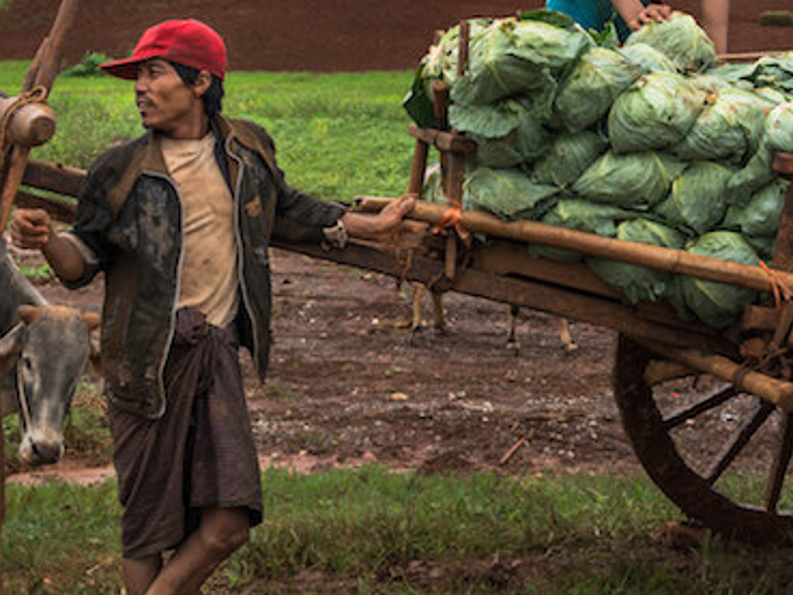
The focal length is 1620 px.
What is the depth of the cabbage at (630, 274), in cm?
504.3
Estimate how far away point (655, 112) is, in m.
4.988
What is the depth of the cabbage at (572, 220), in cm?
502.3
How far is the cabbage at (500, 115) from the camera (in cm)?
497.3
